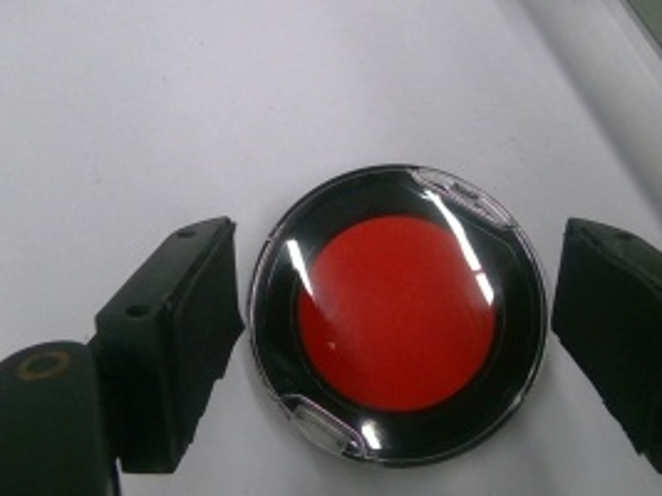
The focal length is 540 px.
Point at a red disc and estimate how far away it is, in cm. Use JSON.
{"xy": [395, 303], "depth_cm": 11.1}
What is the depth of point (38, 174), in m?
0.131
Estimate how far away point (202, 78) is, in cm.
13.3
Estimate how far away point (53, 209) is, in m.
0.129
